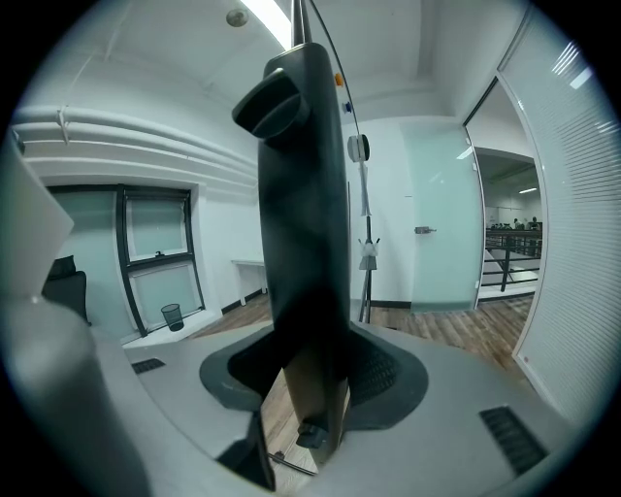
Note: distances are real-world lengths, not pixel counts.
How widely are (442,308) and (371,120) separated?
2719mm

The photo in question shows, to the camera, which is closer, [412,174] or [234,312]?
[412,174]

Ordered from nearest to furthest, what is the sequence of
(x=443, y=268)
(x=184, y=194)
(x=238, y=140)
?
(x=443, y=268) → (x=184, y=194) → (x=238, y=140)

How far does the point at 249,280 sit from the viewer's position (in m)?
2.430

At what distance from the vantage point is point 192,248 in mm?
1761

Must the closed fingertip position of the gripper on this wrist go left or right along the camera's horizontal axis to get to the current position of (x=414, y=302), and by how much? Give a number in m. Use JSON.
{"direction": "right", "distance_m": 1.380}

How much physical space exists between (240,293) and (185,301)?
0.845 meters

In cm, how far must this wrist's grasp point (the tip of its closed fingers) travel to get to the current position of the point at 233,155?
206.7

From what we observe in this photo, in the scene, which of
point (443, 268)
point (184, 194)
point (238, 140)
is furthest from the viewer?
point (238, 140)

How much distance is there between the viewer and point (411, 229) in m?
1.584

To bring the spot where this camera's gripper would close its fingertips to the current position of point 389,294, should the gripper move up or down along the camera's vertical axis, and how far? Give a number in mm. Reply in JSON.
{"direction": "down", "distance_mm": 576}

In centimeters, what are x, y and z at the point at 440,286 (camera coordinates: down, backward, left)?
(49.2, -148.6, -163.4)

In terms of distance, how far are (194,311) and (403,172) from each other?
347.4cm

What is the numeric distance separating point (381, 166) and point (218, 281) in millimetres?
2728

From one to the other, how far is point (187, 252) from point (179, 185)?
93.2 centimetres

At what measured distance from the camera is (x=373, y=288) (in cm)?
189.7

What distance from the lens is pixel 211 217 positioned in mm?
1785

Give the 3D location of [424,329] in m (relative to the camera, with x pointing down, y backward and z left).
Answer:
(0.892, -1.251, -1.235)

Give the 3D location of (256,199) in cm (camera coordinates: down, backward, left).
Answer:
(-90.5, -255.2, 102.1)

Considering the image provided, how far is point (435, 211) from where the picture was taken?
142.3 cm

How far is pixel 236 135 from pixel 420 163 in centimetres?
276.2

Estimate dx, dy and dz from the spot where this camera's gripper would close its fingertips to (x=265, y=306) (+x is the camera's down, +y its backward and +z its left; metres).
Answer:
(0.867, -2.072, 0.727)

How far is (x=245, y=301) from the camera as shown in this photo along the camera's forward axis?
2.238m

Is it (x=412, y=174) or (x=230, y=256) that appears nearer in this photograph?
(x=412, y=174)

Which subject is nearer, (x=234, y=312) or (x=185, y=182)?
(x=185, y=182)

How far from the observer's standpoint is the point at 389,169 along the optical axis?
5.231 ft

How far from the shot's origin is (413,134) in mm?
1371
